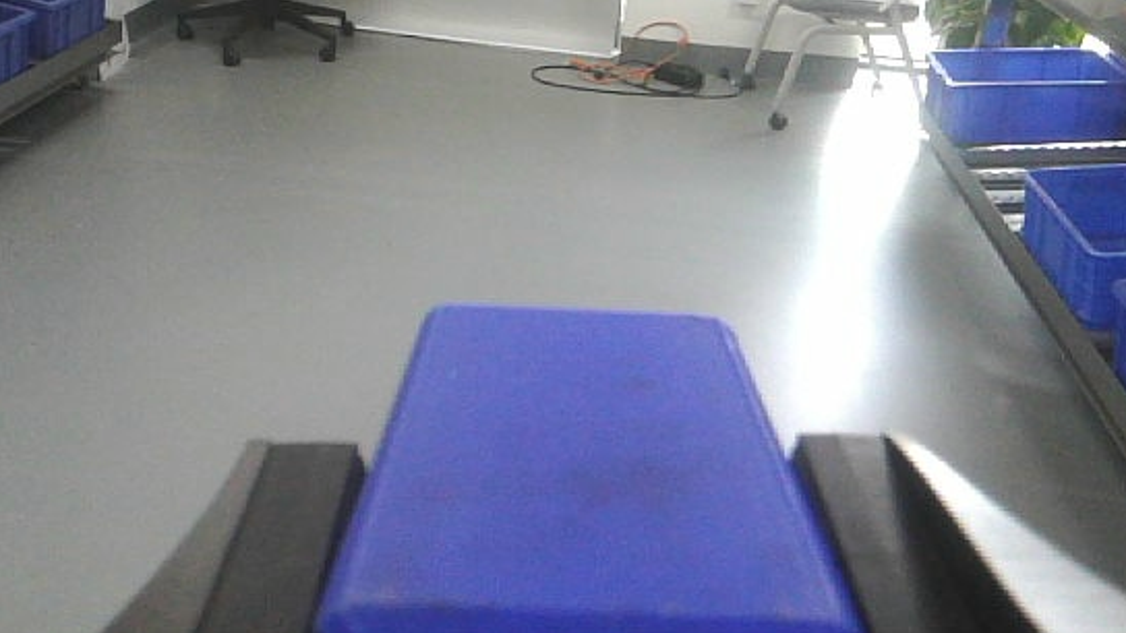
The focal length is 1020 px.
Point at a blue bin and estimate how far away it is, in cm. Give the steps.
Location: (588, 571)
Edges: (348, 532), (822, 532)
Size in pixels = 822 − 348 = 474 px
Physical size ≈ 4.0 cm
Distance = focal length × physical size / size in pixels = 1020 × 4.0 / 474 = 8.6 cm
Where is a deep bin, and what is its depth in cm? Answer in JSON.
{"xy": [1112, 222], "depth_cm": 206.4}
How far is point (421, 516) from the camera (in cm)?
8.8
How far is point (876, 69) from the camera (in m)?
3.688
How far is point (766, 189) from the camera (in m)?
2.834
